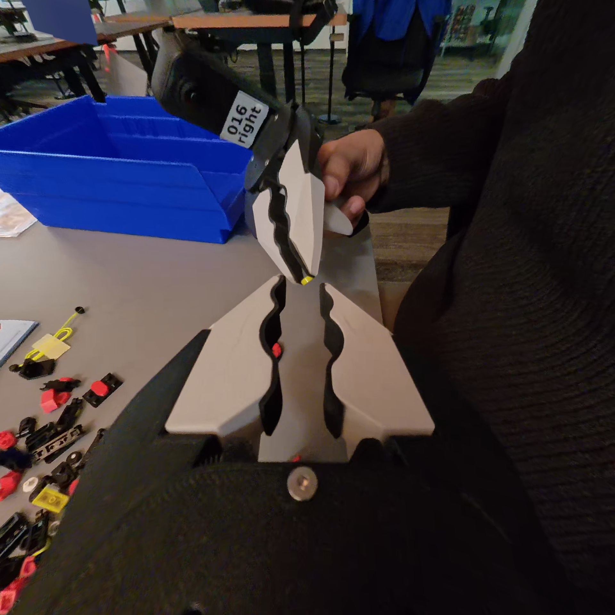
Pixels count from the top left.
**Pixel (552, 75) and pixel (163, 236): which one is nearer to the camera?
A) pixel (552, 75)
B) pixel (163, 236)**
A

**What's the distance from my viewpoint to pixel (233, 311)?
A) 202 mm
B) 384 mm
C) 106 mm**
C

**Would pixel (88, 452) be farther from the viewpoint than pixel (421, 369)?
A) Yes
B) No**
A

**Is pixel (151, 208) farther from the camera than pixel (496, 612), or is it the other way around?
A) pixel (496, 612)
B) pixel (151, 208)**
B

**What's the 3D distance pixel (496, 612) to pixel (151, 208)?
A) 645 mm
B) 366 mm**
B

